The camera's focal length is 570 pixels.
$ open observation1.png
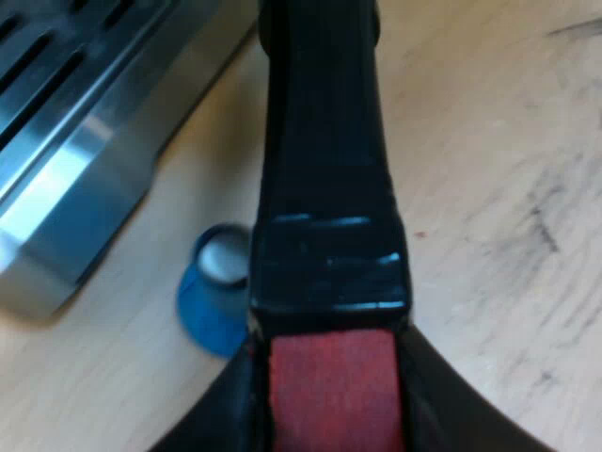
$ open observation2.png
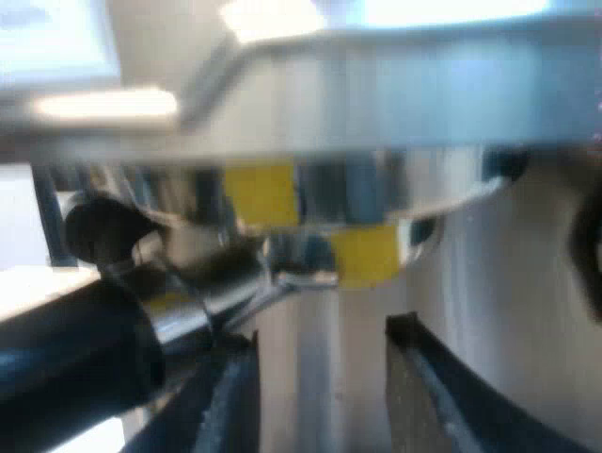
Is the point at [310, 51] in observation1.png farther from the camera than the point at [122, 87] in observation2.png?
Yes.
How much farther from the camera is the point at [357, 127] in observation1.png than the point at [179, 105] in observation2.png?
0.021 m.
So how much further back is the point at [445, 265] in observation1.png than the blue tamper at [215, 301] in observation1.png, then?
0.064 m.
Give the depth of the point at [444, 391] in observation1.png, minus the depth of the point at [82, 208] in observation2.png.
-0.122 m.
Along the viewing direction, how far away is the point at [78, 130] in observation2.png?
0.088 m.
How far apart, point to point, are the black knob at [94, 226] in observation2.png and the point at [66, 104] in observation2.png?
0.130 m.
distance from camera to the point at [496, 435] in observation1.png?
0.076 m.
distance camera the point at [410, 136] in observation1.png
0.288 m.
